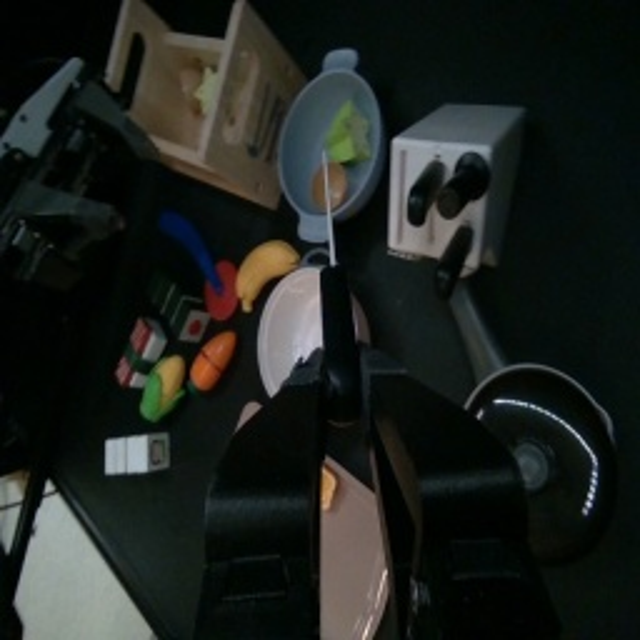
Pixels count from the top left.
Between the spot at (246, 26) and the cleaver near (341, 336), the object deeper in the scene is the spot at (246, 26).
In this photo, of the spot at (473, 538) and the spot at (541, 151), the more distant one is the spot at (541, 151).
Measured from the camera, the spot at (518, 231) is 377 mm away.
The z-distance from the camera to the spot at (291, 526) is 71 mm.
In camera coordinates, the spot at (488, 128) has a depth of 306 mm.
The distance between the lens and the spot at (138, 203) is 658 mm.
